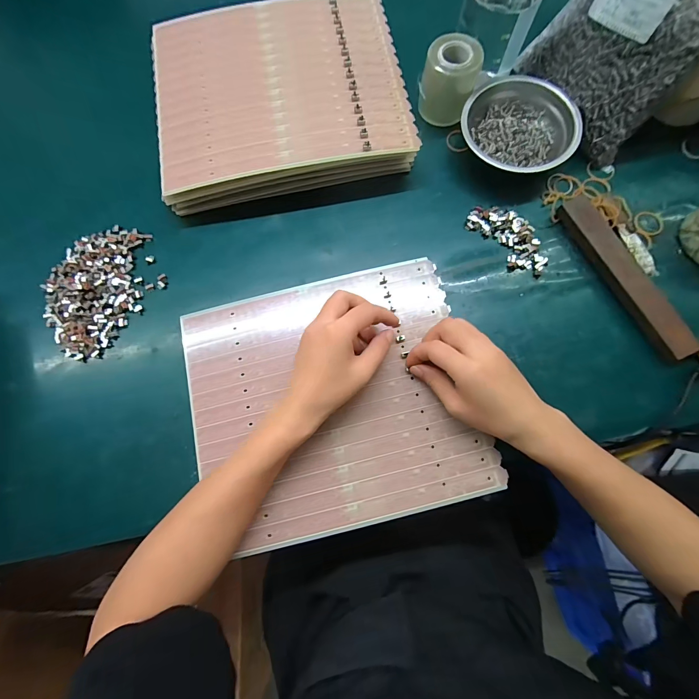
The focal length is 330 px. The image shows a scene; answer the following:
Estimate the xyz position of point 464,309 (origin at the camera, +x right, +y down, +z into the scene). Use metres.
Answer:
(0.124, -0.043, 0.359)

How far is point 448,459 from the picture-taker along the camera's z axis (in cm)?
31.6

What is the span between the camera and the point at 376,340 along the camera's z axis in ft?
1.021

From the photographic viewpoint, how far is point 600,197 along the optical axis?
15.30 inches

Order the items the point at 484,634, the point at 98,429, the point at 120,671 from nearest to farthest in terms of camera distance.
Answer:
the point at 120,671 < the point at 484,634 < the point at 98,429

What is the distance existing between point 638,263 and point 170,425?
0.529m

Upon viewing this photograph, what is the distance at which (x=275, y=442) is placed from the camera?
0.900 ft

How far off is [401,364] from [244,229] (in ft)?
0.787

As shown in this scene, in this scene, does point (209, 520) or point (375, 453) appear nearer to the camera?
point (209, 520)

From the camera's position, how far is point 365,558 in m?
0.388

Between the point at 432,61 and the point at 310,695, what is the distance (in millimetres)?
602

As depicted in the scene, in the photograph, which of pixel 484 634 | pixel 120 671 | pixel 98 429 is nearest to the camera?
pixel 120 671

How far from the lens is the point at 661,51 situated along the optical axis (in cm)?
32.3

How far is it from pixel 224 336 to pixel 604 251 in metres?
0.415

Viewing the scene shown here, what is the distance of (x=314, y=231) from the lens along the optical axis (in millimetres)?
384

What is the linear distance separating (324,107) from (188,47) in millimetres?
191

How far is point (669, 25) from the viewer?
0.312 metres

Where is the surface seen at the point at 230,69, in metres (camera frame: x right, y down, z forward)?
(-0.140, -0.328, 0.390)

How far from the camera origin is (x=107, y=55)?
2.014 ft

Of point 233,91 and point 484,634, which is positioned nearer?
point 484,634

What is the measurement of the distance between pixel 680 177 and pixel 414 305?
1.206ft

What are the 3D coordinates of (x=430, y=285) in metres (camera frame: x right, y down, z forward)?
(0.088, -0.070, 0.364)

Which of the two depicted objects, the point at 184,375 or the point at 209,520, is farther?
the point at 184,375
